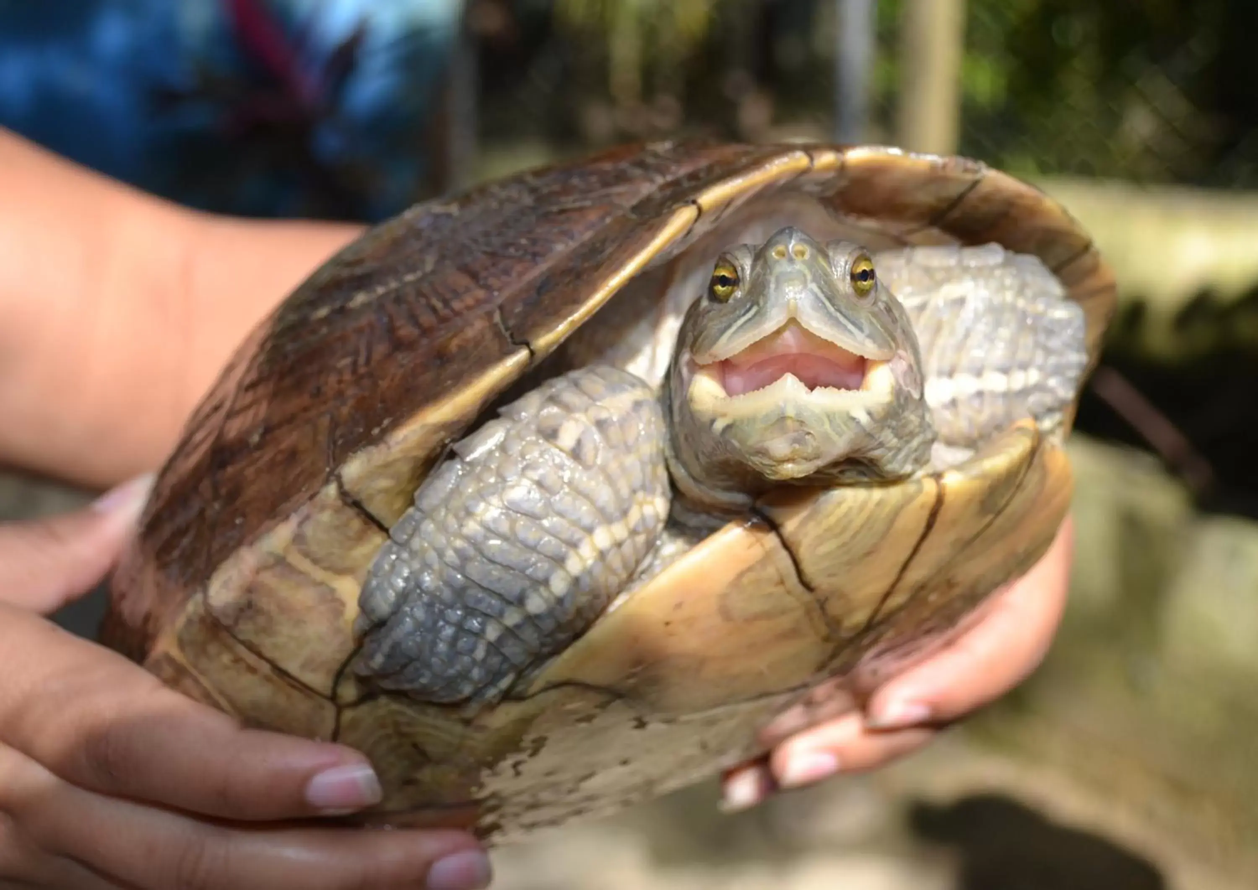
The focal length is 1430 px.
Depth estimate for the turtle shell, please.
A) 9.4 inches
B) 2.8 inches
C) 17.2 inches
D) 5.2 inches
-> A)
